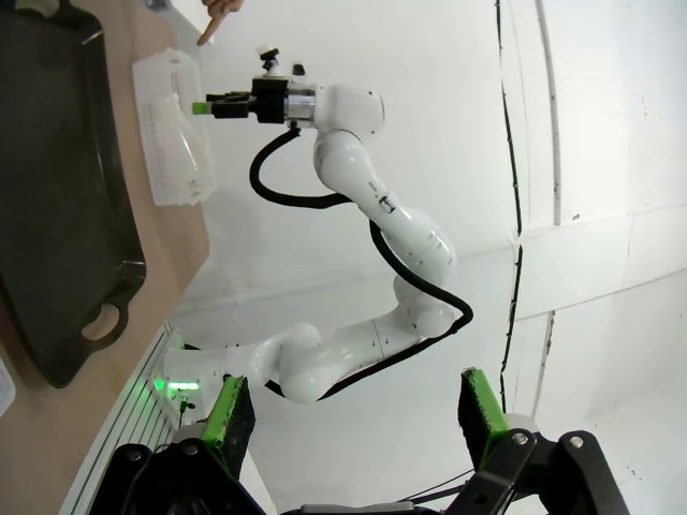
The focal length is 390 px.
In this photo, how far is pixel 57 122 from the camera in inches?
13.39

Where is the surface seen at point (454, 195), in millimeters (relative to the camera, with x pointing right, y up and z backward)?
(463, 279, -1568)

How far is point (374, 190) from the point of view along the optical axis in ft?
2.227

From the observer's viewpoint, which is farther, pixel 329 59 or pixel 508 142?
pixel 508 142

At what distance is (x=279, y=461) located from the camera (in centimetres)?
186.8

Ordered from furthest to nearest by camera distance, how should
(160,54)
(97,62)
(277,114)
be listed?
(277,114), (160,54), (97,62)

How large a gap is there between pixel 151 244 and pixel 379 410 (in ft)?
4.951

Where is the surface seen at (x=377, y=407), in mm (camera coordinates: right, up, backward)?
(164, -705, -1809)

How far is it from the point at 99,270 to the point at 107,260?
0.030 meters

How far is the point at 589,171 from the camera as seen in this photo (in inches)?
62.48

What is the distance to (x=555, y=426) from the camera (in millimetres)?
2080

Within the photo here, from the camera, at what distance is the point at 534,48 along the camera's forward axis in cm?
139.8

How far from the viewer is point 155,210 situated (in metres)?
0.637

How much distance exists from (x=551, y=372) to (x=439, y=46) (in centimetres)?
177.0

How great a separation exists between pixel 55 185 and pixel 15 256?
110 mm

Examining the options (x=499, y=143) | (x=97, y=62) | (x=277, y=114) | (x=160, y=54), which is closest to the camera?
(x=97, y=62)

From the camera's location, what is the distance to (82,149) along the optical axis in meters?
0.398

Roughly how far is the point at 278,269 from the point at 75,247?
4.224 ft

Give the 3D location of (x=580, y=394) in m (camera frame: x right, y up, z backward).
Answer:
(1.468, -0.818, -2.014)

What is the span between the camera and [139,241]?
50.5 cm

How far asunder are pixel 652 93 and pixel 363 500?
284.5cm

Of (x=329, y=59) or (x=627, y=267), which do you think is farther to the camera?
(x=627, y=267)

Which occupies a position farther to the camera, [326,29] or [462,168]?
[462,168]
